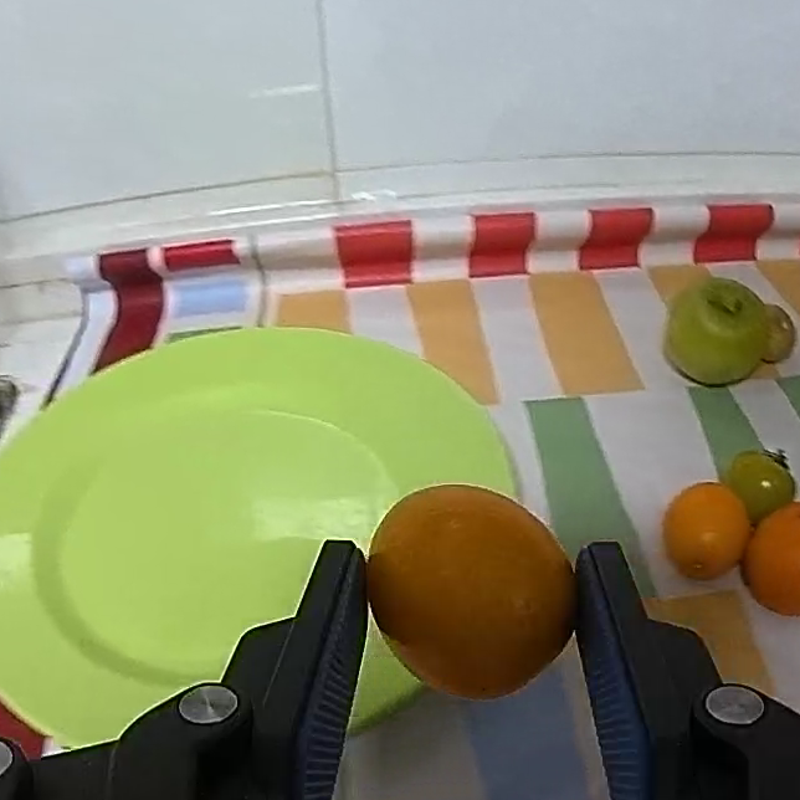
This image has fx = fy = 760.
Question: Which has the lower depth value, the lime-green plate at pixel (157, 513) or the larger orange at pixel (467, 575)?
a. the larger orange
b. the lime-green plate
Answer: a

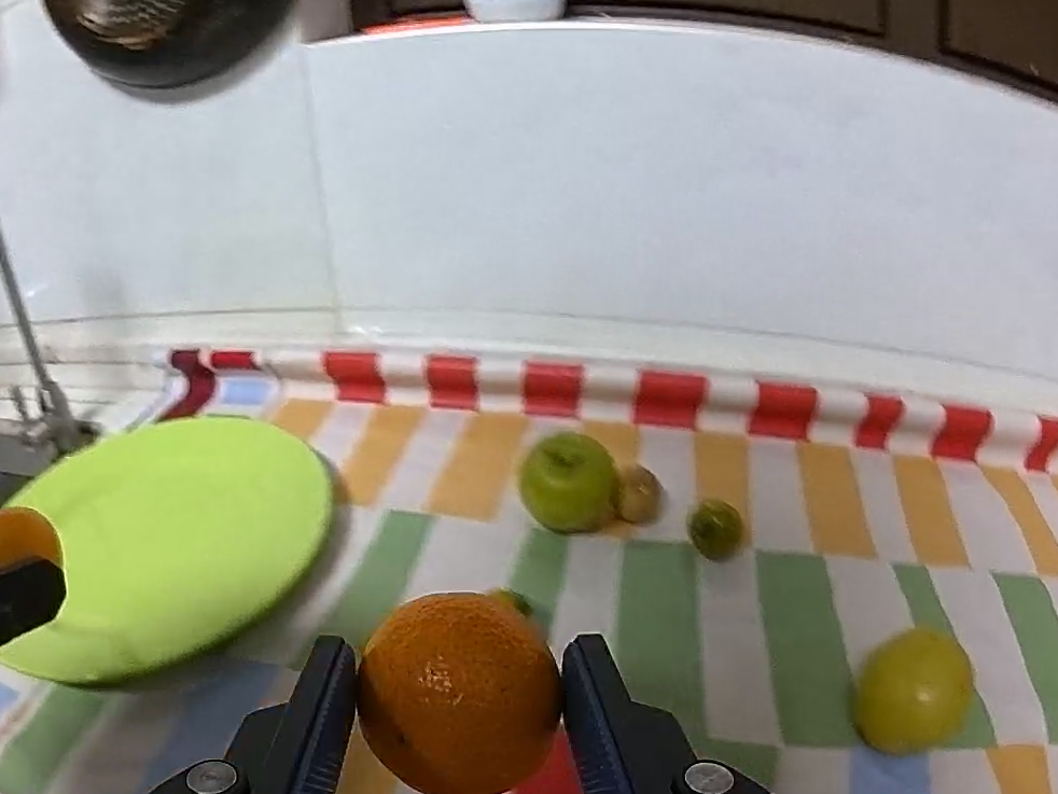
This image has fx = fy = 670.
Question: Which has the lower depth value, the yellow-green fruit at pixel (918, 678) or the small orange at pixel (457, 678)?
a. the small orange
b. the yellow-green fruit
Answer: a

